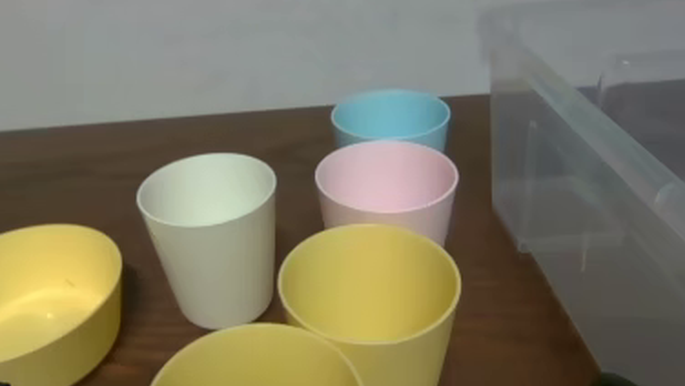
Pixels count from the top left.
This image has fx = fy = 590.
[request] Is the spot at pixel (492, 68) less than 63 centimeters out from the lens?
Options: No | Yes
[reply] Yes
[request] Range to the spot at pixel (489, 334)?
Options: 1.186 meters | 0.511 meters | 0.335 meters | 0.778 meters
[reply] 0.335 meters
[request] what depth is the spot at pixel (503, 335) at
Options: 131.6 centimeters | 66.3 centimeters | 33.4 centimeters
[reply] 33.4 centimeters
